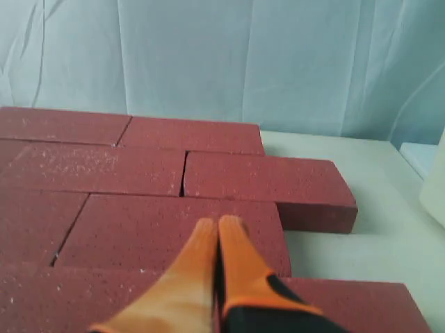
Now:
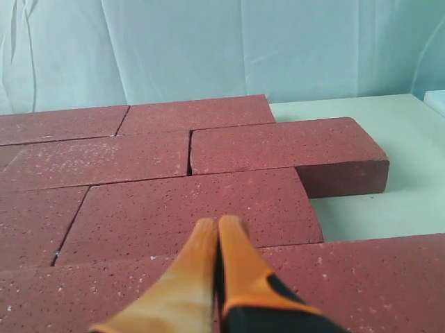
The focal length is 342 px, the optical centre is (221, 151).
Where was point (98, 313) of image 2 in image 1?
[91, 315]
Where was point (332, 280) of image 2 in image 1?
hidden
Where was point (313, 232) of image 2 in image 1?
[283, 267]
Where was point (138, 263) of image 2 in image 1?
[128, 274]
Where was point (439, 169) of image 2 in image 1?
[400, 220]
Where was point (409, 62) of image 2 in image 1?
[391, 114]
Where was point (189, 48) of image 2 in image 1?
[195, 70]
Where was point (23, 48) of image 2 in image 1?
[38, 45]
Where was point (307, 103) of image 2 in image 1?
[295, 137]
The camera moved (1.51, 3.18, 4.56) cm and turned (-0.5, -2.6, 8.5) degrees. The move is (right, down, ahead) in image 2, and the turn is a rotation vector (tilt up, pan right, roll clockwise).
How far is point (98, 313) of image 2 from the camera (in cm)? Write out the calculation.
Same point in image 1: (91, 315)
Lens distortion: small
With the camera's turn undone = (91, 315) rotated by (0.5, 2.6, -8.5) degrees = (134, 325)
Disparity in x = 134 - 98 = 36 px
Pixels from centre = 134 - 221 = -87 px
Depth = (focal length · move right - pixels from centre · move ahead) / disparity = (342 · 1.51 - (-87) · 4.56) / 36 = (516.42 - (-396.72)) / 36 = 913.14 / 36 = 25.4 cm
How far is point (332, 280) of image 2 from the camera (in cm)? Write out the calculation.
Same point in image 1: hidden, so can't triangulate
Depth by eye ≈ 26.4 cm
